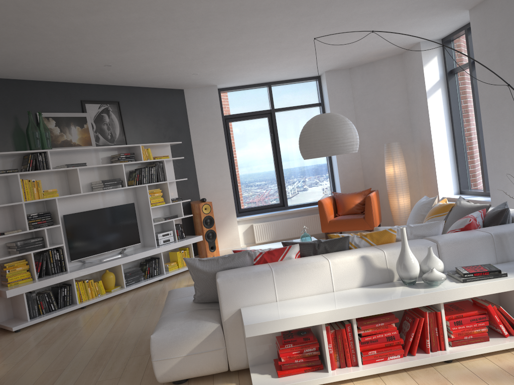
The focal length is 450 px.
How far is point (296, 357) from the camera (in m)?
2.989
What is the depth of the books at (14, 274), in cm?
529.1
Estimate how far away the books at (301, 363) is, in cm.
301.3
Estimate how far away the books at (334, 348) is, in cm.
298.4
